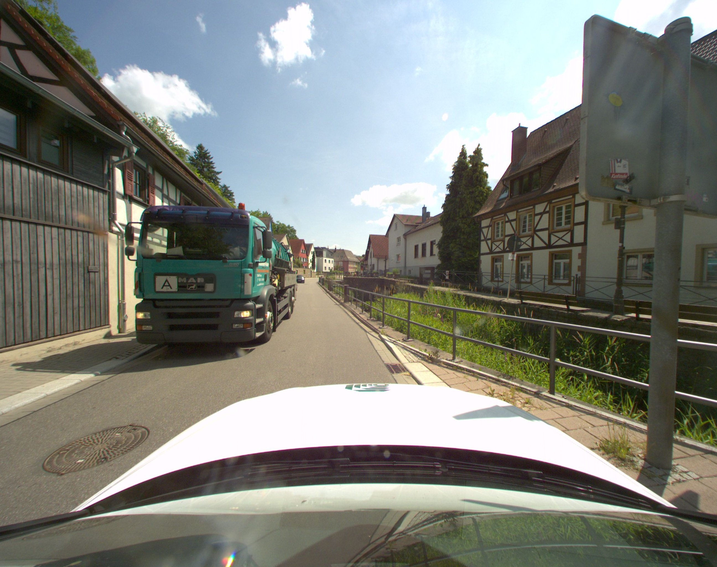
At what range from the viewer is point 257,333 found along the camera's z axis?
5.77 metres

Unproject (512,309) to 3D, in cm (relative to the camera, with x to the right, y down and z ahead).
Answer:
(510, 95, 918)

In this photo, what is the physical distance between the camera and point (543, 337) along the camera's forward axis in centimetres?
788

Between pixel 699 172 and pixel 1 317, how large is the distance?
377 inches

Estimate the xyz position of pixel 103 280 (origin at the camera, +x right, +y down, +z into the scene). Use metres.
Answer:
(-6.29, -0.03, 6.49)

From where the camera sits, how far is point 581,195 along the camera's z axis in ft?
6.47

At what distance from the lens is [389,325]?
877 cm

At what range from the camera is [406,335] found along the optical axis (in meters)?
7.19

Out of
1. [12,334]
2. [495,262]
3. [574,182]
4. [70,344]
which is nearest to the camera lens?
[574,182]

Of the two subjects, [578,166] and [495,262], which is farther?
[495,262]

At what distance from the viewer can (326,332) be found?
7.90 m

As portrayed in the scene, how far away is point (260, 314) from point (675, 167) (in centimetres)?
642

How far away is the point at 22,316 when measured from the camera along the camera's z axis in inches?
191

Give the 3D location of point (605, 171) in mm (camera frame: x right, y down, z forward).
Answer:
(1903, -853, 2105)

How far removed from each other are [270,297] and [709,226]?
15.2 meters

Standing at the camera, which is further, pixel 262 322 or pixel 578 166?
pixel 262 322

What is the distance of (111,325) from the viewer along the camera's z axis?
22.1 feet

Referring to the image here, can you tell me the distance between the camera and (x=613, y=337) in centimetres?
636

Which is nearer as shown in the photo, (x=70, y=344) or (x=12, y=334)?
(x=12, y=334)

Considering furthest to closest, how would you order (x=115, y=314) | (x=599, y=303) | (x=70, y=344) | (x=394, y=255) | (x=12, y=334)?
(x=394, y=255) → (x=599, y=303) → (x=115, y=314) → (x=70, y=344) → (x=12, y=334)

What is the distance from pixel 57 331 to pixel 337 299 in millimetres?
14868

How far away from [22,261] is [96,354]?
2.03 m

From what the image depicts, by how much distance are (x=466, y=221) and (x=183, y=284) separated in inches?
902
